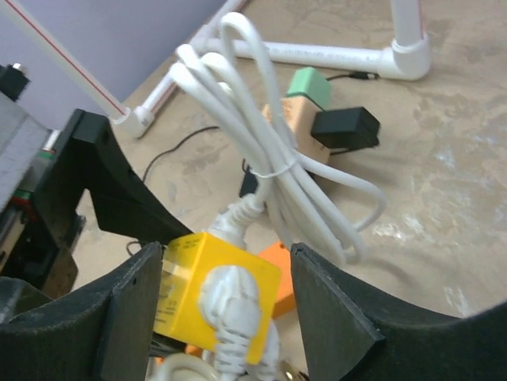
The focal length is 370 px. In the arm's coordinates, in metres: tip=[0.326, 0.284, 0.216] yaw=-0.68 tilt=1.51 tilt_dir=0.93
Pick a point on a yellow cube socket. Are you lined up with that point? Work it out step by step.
Yellow cube socket: at (198, 252)
Going straight down, the gripper lands at: (348, 360)
Error right in the image ≈ -0.037 m
Error up in the image ≈ 0.025 m
Image right, in the arm's axes = (cos(yaw), sin(yaw)) = (cos(-0.68), sin(-0.68)) = (0.778, -0.629)
Image up, in the arm's axes = (-sin(yaw), cos(yaw)) = (0.629, 0.778)
Move = error right × image right + error up × image up = -0.037 × (0.778, -0.629) + 0.025 × (0.629, 0.778) = (-0.013, 0.043) m
New position = tip + move = (0.326, 0.284) + (-0.013, 0.043) = (0.313, 0.327) m
Distance to move = √((-0.013)² + 0.043²) = 0.045 m
Lined up (within 0.02 m)? 0.045 ≥ 0.02, so no
